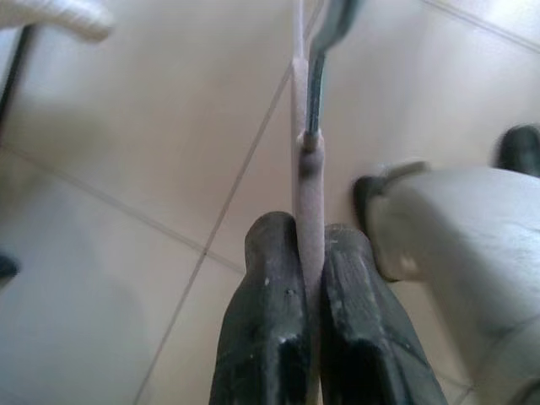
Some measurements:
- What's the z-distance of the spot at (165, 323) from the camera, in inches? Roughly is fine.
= 28
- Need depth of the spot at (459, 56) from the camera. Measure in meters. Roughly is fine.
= 0.54
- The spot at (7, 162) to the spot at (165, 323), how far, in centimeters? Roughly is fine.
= 54
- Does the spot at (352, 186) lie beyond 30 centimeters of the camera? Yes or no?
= yes
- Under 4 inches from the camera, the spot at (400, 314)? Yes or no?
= yes
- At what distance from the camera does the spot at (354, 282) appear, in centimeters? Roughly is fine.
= 7
